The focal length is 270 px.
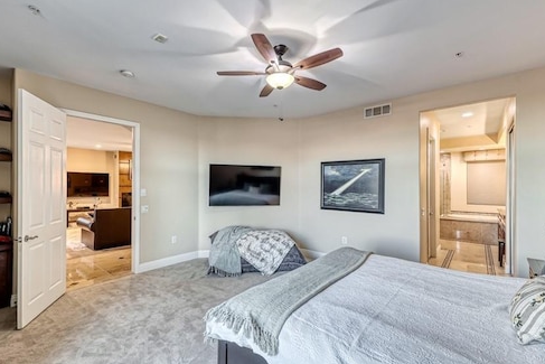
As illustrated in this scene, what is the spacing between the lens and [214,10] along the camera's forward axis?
2022 millimetres

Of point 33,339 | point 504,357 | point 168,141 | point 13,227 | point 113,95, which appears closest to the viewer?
point 504,357

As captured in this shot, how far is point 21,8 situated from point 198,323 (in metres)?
3.02

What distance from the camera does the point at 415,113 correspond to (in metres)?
3.92

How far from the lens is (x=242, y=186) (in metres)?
5.08

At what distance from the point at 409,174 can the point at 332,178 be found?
127 cm

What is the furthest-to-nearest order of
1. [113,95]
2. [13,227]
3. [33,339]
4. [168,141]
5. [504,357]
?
[168,141] > [113,95] > [13,227] > [33,339] > [504,357]

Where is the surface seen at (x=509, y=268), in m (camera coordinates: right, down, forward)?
(3.14, 1.14, 3.54)

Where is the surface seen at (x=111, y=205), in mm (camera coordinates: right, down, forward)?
(-5659, 831, 9486)

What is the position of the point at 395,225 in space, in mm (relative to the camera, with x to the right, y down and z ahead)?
(1896, 673, 4133)

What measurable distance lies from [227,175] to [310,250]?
2132 millimetres

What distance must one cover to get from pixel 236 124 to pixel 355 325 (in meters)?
4.34

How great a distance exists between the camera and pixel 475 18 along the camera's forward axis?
212cm

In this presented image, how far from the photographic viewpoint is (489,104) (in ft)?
13.4

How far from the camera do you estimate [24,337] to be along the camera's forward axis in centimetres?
245

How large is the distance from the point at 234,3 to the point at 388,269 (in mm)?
2435

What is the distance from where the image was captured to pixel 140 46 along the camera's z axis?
2.56 m

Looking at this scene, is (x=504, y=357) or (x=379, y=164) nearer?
(x=504, y=357)

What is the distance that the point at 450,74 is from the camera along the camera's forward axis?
3.16 meters

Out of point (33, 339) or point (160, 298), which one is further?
point (160, 298)

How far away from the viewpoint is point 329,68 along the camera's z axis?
3058 millimetres

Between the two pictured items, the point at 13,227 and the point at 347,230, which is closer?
the point at 13,227

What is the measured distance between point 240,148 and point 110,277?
9.76 feet
